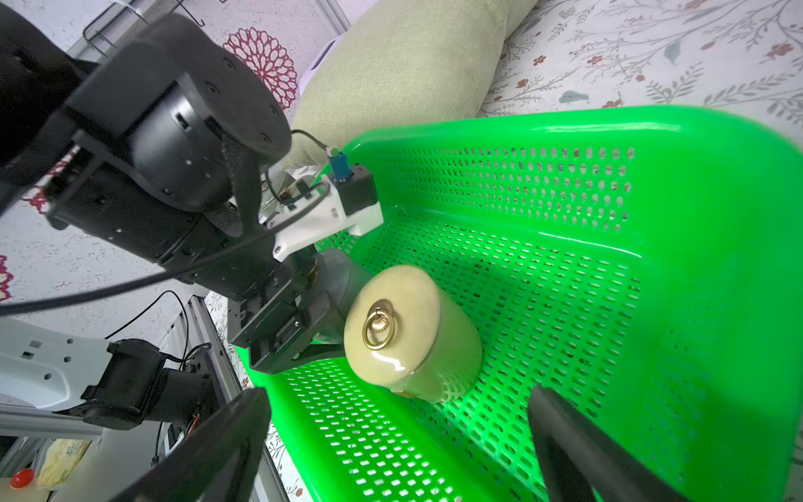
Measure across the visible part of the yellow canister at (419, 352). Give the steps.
True size ~ 11.0 cm
Opposite edges: (360, 292), (461, 395)
Size in the image = sqrt((461 - 360)**2 + (395 - 292)**2) = 144 px
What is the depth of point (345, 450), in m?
0.182
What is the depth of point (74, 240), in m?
0.531
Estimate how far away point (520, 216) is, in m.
0.262
